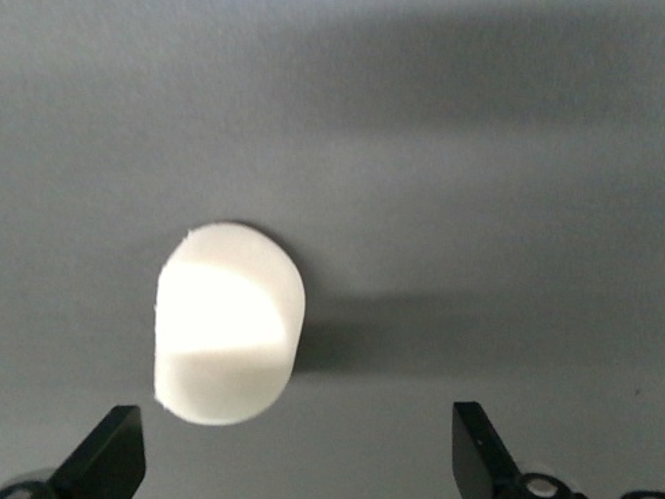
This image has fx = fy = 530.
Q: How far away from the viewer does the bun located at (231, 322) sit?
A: 6.2 inches
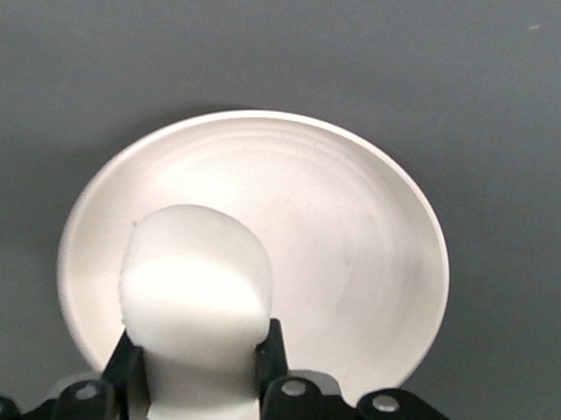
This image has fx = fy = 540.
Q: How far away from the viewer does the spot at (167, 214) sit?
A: 6.1 inches
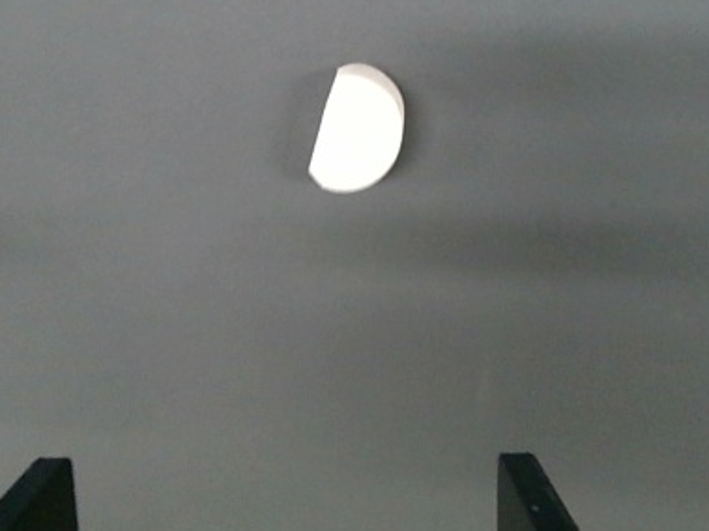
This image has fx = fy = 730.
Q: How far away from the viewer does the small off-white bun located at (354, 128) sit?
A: 14.4 inches
